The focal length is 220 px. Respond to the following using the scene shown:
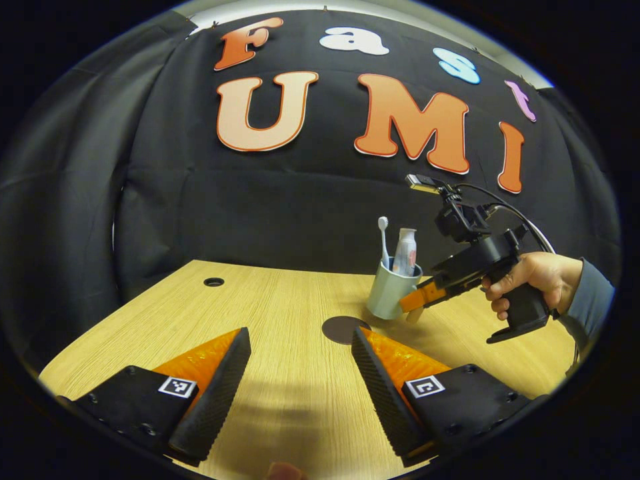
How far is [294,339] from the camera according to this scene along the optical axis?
0.34 m

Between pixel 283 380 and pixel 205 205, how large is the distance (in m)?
0.57

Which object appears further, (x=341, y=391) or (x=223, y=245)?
(x=223, y=245)

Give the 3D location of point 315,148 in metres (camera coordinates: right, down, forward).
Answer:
(-0.008, -0.286, 0.537)

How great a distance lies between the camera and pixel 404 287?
0.35 metres

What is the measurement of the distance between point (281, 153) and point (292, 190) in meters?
0.12

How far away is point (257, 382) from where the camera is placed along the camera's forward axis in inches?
8.93

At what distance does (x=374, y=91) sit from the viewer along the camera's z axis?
18.22 inches

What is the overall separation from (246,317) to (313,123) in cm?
57.5

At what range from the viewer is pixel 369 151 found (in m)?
0.54

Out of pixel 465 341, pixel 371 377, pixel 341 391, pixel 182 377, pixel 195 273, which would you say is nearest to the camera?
pixel 182 377

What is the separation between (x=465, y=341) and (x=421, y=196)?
47.9 cm

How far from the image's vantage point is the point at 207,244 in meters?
0.62

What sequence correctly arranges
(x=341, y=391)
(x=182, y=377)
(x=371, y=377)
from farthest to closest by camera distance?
(x=341, y=391) > (x=371, y=377) > (x=182, y=377)

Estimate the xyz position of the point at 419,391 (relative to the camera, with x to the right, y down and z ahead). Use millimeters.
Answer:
(44, 71, 60)

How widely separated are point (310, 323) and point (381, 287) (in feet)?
0.54

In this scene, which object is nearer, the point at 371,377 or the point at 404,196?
the point at 371,377

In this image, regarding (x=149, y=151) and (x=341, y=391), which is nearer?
(x=341, y=391)

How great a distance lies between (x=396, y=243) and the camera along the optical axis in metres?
0.66

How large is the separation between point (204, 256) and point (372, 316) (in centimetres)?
55.5

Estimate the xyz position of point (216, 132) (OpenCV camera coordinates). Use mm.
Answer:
(-299, -369, 504)

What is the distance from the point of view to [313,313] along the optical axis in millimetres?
444

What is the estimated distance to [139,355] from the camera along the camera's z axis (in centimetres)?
19.7
